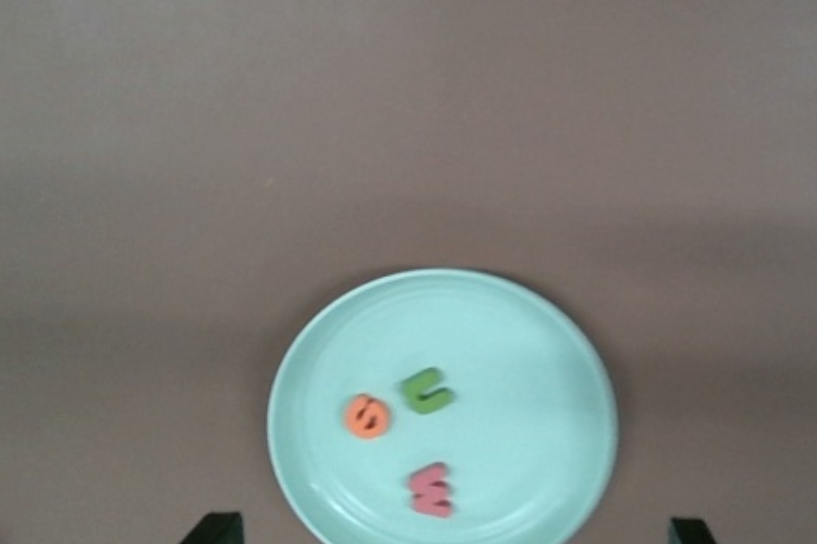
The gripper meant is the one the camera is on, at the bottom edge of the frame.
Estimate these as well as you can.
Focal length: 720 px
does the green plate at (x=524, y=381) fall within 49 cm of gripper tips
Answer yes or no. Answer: Yes
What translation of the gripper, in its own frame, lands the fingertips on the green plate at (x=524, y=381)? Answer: Right by 2.2 cm; down by 3.6 cm; forward by 26.4 cm
